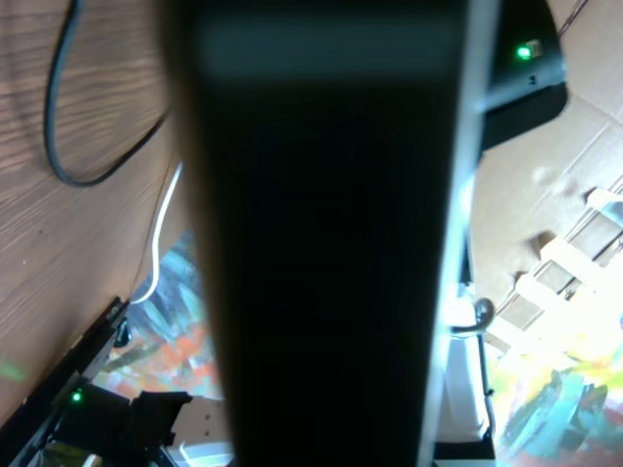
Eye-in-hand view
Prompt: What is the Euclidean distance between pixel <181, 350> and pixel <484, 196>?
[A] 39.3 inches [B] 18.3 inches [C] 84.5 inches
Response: A

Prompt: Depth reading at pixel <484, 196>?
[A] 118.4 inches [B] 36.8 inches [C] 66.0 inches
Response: B

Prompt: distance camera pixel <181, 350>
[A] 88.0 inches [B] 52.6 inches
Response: B

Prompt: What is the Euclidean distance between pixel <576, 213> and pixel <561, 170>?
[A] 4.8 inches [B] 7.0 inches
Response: A

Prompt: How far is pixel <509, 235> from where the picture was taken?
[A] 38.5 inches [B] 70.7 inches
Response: A

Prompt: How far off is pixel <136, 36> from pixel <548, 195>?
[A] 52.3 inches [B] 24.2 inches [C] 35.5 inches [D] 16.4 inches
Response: C

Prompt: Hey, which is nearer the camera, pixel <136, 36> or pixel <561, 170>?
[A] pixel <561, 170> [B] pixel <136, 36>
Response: B

